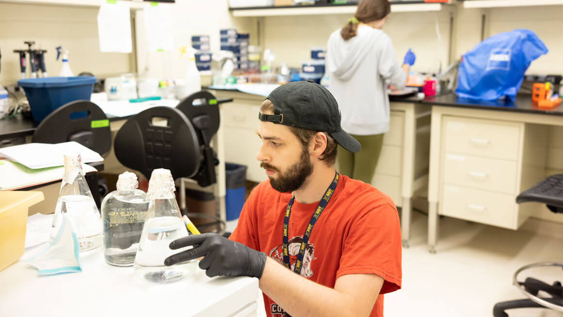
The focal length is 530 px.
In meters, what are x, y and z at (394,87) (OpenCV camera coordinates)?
(0.67, -0.42, 3.13)

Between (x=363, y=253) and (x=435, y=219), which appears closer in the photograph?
(x=363, y=253)

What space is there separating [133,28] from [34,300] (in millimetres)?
3056

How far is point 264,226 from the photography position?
1255 mm

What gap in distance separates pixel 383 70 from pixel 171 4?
1.78 metres

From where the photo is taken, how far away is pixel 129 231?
3.34 ft

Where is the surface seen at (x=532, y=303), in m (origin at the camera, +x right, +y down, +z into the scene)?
(1.11, 0.64, 2.31)

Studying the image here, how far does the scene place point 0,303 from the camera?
87cm

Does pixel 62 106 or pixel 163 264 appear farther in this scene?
pixel 62 106

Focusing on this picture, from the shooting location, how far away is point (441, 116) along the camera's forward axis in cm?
299

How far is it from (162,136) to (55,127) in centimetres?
47

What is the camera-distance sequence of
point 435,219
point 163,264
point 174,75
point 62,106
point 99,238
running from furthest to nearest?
point 174,75 > point 435,219 > point 62,106 > point 99,238 > point 163,264

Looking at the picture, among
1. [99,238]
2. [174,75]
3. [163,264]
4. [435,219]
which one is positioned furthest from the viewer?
[174,75]

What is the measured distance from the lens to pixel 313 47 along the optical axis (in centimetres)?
398

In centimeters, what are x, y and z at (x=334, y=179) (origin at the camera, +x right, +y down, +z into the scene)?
(12, 5, 119)

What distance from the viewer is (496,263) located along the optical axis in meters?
2.96

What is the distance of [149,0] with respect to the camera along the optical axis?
134 inches

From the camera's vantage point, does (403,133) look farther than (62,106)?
Yes

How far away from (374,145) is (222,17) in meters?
2.00

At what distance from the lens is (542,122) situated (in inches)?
104

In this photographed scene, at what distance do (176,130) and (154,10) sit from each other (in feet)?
4.37

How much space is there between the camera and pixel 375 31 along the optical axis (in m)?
3.00

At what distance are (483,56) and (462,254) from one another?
1156mm
